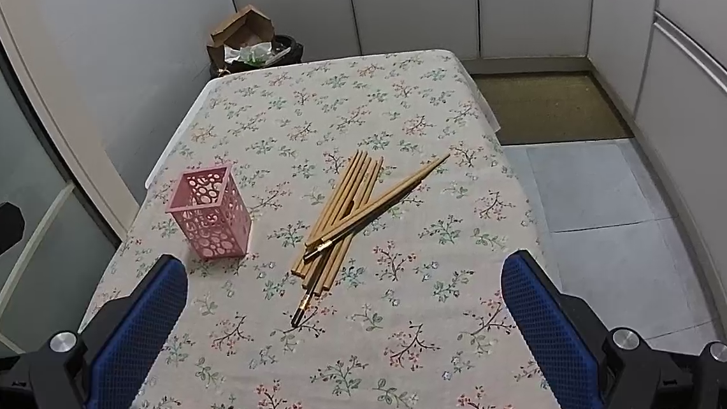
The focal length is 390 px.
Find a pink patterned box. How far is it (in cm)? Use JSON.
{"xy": [208, 207], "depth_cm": 43.9}
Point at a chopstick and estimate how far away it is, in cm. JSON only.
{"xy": [378, 207], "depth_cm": 51.9}
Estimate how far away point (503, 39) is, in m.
1.19
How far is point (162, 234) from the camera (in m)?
0.55
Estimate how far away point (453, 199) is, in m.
0.51
